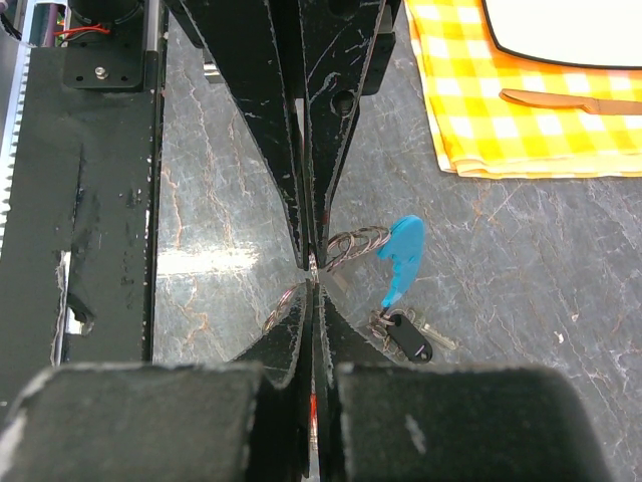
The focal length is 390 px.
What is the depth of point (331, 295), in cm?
33.6
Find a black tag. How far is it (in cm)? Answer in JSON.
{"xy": [415, 346], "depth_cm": 32.5}
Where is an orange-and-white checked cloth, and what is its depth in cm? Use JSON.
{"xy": [487, 136], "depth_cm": 39.6}
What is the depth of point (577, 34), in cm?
44.2
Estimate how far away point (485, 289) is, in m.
0.35
